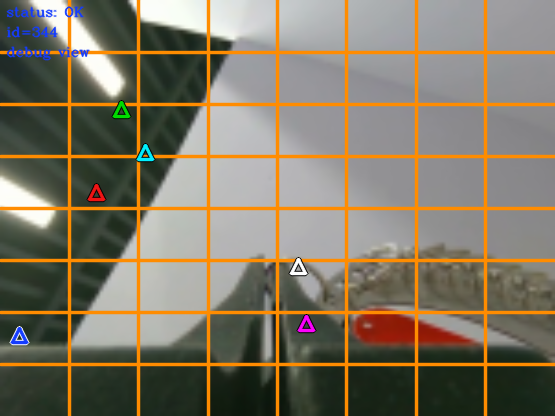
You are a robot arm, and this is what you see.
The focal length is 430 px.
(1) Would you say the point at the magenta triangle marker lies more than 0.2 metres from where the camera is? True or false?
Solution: false
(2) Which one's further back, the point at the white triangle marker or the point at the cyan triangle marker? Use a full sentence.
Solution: Measured from the camera, the farther of the point at the white triangle marker and the point at the cyan triangle marker is the point at the cyan triangle marker.
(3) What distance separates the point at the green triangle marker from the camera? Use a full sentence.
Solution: The image puts the point at the green triangle marker at a depth of 2.27 metres.
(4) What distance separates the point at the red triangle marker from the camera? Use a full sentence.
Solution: Seen from the camera, the point at the red triangle marker lies at a depth of 2.30 metres.
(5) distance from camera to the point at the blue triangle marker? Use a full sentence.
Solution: The distance from the camera to the point at the blue triangle marker comes out to 2.15 metres.
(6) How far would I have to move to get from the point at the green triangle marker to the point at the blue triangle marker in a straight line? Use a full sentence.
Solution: From the point at the green triangle marker to the point at the blue triangle marker it is 1.29 metres.
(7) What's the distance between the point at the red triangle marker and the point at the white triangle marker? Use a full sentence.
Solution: From the point at the red triangle marker to the point at the white triangle marker it is 1.82 metres.
